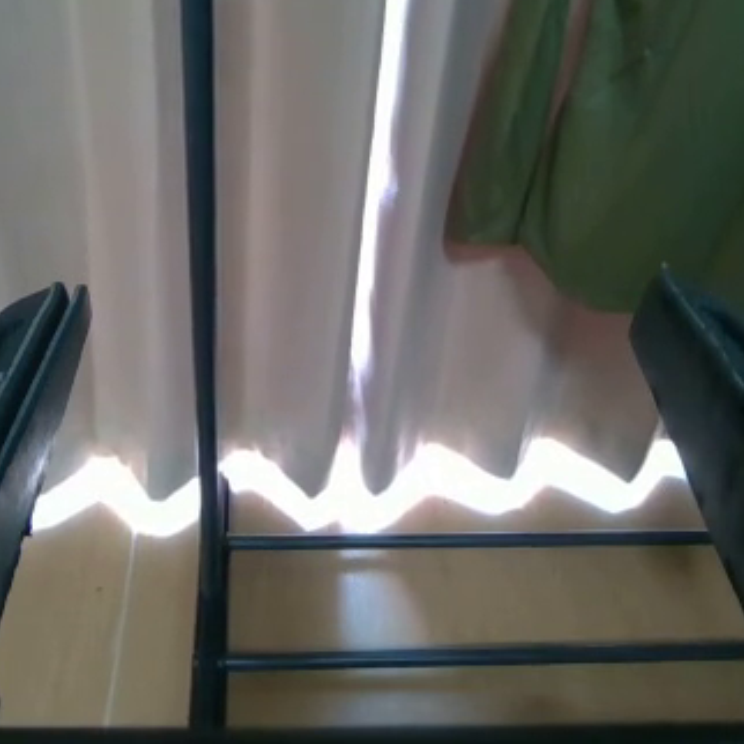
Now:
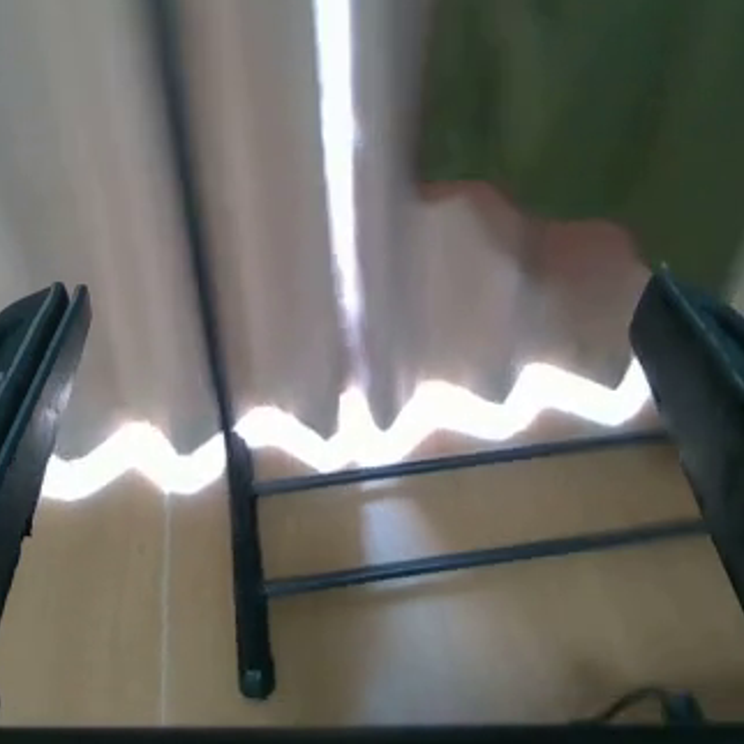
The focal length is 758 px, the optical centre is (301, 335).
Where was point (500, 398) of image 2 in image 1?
[504, 473]
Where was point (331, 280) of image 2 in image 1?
[344, 328]
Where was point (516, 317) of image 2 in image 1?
[533, 394]
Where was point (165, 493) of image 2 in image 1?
[132, 533]
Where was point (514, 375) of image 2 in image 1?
[522, 451]
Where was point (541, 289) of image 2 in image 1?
[563, 369]
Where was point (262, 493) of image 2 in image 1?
[236, 547]
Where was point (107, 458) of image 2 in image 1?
[73, 491]
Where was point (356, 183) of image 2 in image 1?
[384, 235]
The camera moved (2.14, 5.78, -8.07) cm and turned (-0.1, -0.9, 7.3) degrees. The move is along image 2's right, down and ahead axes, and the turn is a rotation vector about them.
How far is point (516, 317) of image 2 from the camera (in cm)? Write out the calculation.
Match in image 1: (533, 394)
Lens distortion: small
Without the rotation = (533, 394) rotated by (0.1, 0.9, -7.3) degrees = (552, 362)
Parallax in y = 362 - 317 = 45 px
Pixels from centre = 362 - 335 = 27 px
Depth = (focal length · move down - pixels from centre · move ahead) / parallax = (758 · 5.78 - 27 · (-8.07)) / 45 = (4381.24 - (-217.89)) / 45 = 4599.13 / 45 = 102.2 cm
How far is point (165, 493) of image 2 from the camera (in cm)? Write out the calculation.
Match in image 1: (132, 533)
Lens distortion: small
Without the rotation = (132, 533) rotated by (0.1, 0.9, -7.3) degrees = (171, 550)
Parallax in y = 550 - 493 = 57 px
Pixels from centre = 550 - 335 = 215 px
Depth = (focal length · move down - pixels from centre · move ahead) / parallax = (758 · 5.78 - 215 · (-8.07)) / 57 = (4381.24 - (-1735.05)) / 57 = 6116.29 / 57 = 107.3 cm
